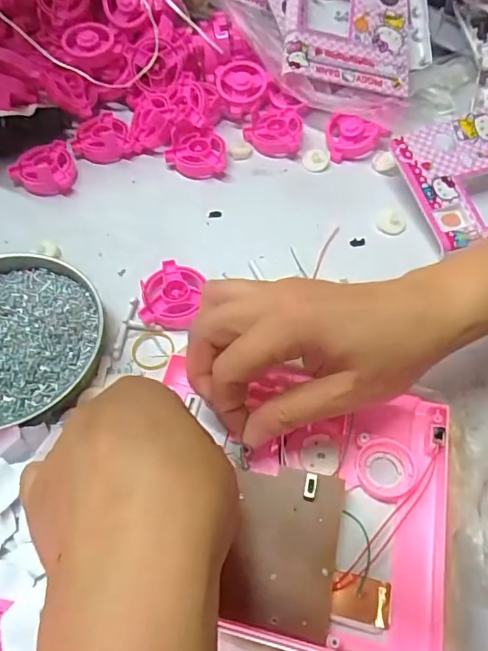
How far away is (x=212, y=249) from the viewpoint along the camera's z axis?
1.312 feet

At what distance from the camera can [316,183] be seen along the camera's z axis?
1.447 feet

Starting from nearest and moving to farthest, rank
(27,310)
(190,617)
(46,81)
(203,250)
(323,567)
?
(190,617)
(323,567)
(27,310)
(203,250)
(46,81)

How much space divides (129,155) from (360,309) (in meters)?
0.313

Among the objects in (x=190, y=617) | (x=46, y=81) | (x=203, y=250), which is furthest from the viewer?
(x=46, y=81)

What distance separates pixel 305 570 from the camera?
0.235m

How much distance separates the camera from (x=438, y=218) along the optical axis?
388 mm

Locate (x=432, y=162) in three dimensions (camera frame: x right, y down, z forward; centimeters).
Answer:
(15.2, -13.1, 40.4)

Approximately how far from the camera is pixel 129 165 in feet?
1.487

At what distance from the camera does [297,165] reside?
0.451m

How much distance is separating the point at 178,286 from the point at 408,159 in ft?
0.705

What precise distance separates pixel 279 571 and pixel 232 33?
474mm

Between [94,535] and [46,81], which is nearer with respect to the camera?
[94,535]

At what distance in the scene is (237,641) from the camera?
8.58 inches

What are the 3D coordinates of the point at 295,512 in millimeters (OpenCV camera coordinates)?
(26, 94, 249)

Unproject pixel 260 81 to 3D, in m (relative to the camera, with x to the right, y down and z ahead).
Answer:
(0.015, -0.229, 0.471)

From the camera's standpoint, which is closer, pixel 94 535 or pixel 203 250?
pixel 94 535

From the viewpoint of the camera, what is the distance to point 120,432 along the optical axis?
0.180 metres

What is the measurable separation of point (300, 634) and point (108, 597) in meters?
0.121

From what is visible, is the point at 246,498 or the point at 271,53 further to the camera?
the point at 271,53

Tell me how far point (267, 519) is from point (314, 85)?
382 mm

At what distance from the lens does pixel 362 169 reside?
1.469 feet

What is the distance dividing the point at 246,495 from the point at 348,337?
9.8 centimetres
